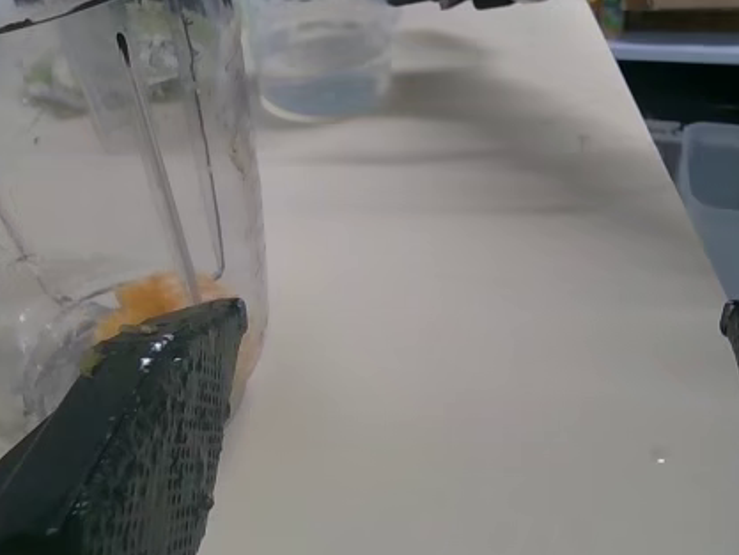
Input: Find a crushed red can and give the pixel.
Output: No crushed red can in view, so I can't say.
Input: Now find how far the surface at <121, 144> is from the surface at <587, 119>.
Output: They're about 0.315m apart.
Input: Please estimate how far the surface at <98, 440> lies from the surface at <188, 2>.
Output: It's about 0.117m.
